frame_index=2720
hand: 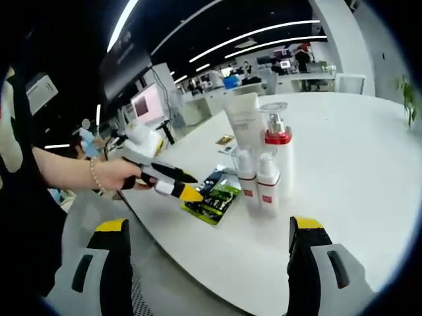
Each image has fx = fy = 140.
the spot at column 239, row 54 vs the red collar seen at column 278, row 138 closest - The red collar seen at column 278, row 138.
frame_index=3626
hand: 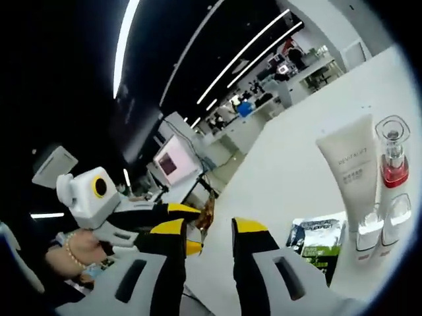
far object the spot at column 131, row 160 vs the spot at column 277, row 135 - The spot at column 131, row 160.
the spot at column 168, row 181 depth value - 926 mm.
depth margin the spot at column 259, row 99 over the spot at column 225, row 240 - 2010 mm.
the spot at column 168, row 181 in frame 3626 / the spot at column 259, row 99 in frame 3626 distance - 2284 mm.
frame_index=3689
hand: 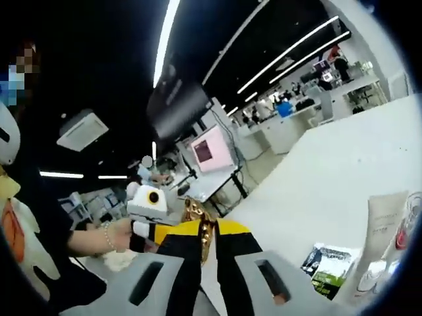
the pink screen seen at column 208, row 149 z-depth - 809 mm.
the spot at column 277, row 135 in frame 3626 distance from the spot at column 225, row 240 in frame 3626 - 600 mm.
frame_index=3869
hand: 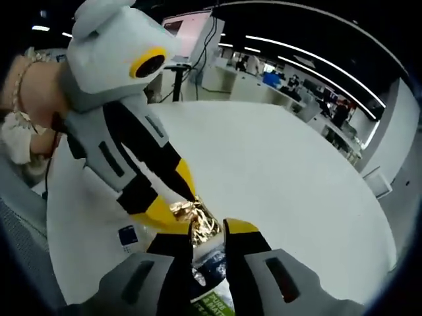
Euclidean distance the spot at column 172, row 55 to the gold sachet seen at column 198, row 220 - 178 mm.
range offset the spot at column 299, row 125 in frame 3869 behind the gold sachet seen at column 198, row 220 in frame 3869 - 484 mm.
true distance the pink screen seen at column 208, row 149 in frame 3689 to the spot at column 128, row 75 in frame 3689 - 2210 mm.
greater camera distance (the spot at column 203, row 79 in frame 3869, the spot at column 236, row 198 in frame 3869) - The spot at column 203, row 79 in frame 3869.
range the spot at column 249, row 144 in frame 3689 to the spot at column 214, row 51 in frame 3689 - 2532 mm.
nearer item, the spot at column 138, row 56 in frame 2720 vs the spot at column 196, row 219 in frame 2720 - The spot at column 196, row 219 in frame 2720.
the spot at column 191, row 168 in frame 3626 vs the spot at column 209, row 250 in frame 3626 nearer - The spot at column 209, row 250 in frame 3626.
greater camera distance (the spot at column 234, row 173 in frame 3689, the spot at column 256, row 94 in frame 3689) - The spot at column 256, row 94 in frame 3689.
